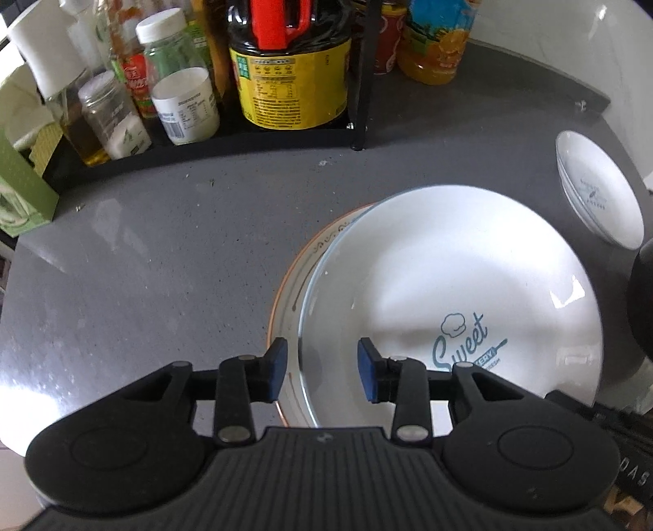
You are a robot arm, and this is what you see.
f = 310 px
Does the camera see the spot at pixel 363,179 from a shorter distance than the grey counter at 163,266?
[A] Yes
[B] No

B

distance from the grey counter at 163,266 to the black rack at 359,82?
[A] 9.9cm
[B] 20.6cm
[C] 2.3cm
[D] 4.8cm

B

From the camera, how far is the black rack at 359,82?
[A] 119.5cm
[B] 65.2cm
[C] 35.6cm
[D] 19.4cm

D

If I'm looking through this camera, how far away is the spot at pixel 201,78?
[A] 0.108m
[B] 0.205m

B

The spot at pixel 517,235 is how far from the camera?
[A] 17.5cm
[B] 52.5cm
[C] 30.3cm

A

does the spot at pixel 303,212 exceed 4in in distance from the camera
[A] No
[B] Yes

B

